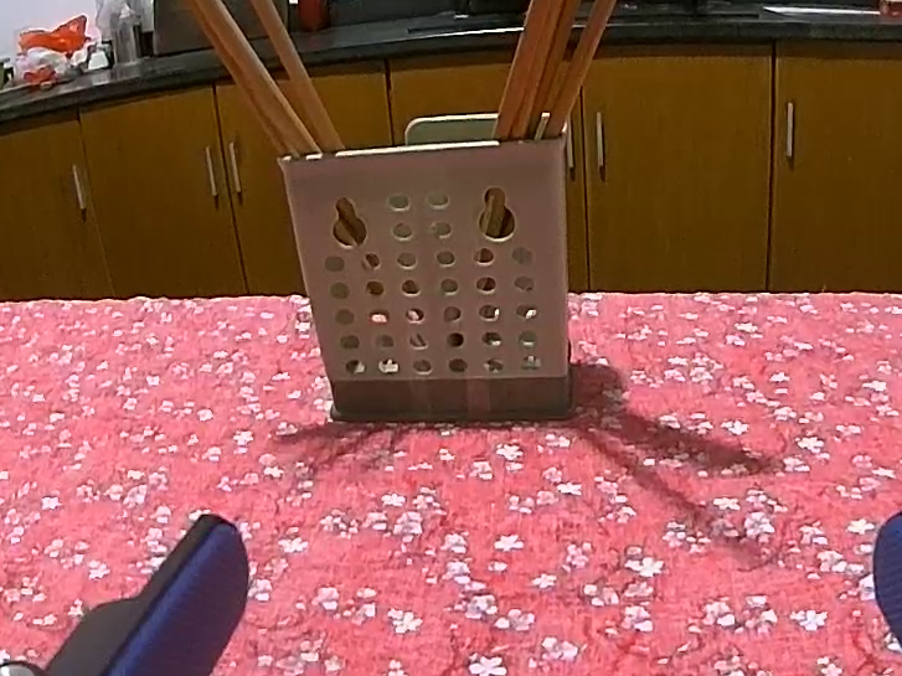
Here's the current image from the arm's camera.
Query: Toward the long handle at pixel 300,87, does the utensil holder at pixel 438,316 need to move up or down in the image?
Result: up
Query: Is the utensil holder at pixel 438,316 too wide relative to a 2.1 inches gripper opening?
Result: yes
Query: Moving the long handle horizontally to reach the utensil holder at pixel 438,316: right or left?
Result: right
